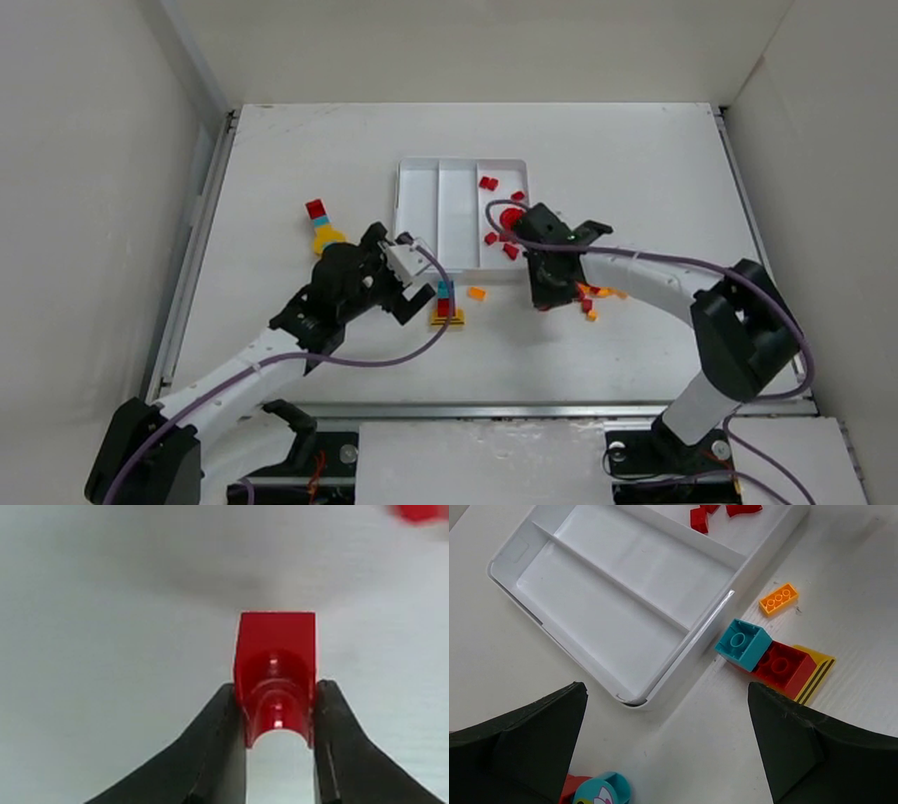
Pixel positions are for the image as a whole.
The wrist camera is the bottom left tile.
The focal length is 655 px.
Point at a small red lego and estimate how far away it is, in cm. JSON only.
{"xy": [274, 669], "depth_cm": 13.8}
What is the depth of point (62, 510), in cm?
15.2
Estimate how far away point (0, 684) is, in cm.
17.9
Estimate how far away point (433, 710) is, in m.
0.19
